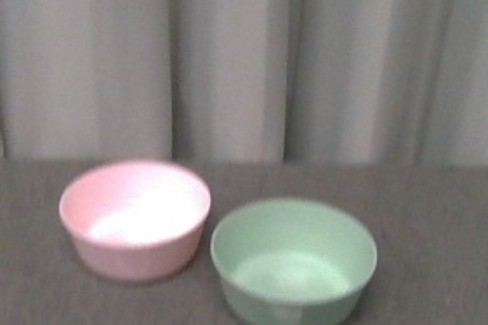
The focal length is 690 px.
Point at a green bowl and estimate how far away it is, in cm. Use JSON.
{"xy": [294, 261], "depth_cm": 54.6}
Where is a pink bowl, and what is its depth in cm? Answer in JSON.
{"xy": [132, 214], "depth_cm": 59.8}
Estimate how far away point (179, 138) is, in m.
0.72
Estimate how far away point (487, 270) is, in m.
0.55
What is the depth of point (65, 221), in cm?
52.7
